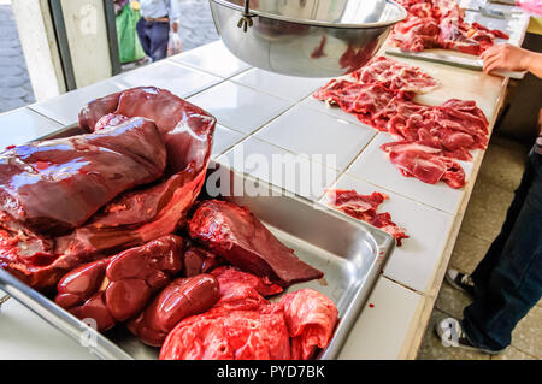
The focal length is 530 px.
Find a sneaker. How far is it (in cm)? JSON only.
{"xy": [457, 336], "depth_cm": 189.8}
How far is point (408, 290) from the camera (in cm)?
131.6
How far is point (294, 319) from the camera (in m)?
1.178
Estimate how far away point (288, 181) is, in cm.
159.0
